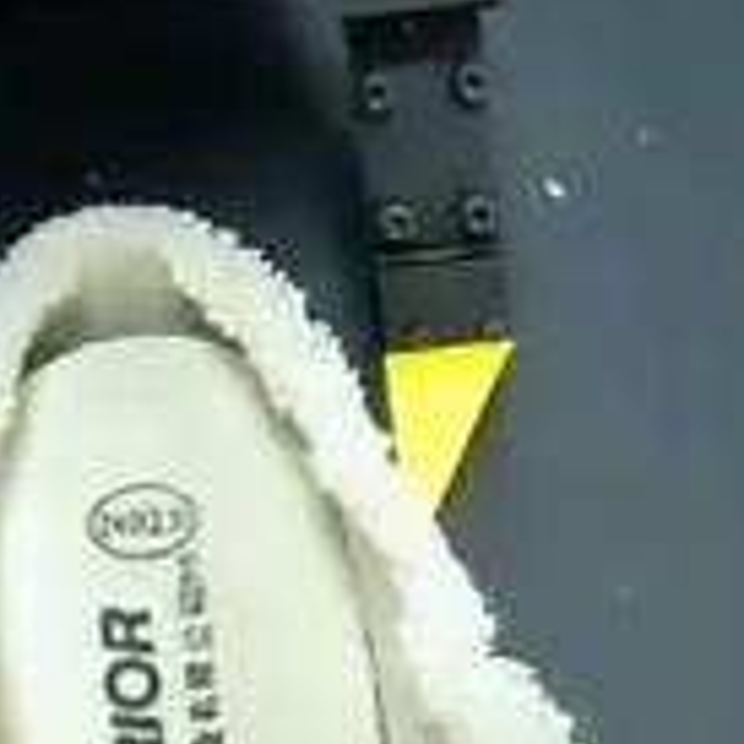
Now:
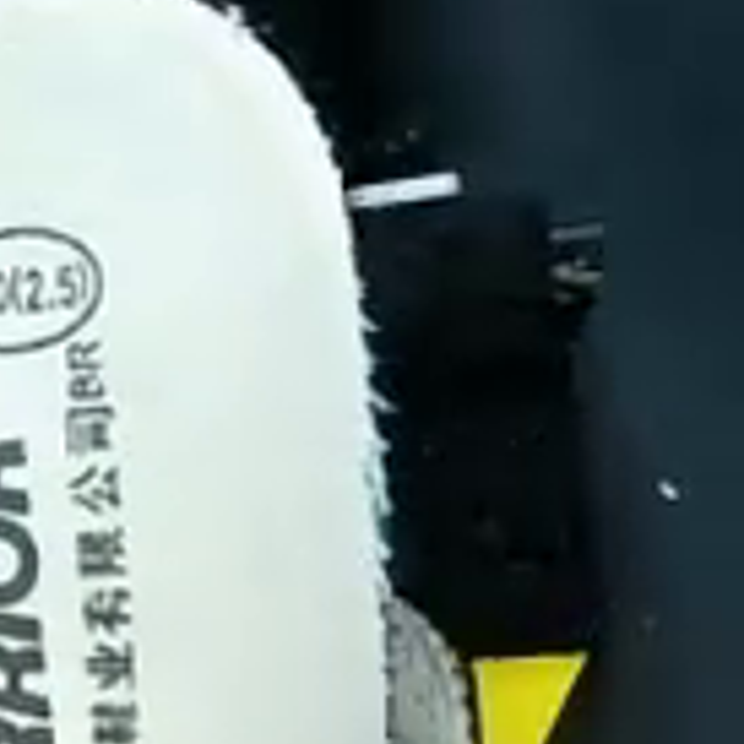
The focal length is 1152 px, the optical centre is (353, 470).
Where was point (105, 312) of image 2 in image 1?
moved
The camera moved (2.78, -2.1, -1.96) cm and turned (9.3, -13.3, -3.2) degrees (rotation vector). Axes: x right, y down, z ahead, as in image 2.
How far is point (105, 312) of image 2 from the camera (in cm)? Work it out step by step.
In image 1: it moved, so can't triangulate
Depth ≈ 9.9 cm
